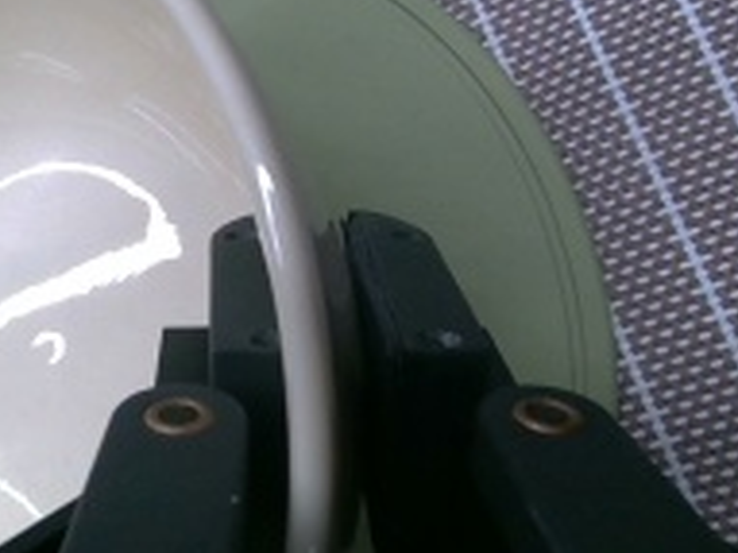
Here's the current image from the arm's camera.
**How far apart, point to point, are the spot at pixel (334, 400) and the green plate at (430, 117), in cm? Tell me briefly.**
It's about 6.3 centimeters.

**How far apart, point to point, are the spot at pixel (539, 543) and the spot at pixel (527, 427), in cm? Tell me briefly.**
It's about 1.3 centimeters.

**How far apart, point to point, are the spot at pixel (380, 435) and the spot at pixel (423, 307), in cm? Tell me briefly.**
It's about 1.3 centimeters.

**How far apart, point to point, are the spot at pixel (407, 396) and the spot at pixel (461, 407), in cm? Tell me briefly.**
It's about 0.5 centimeters.

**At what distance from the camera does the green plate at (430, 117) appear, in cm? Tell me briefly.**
Around 12.8 centimeters.

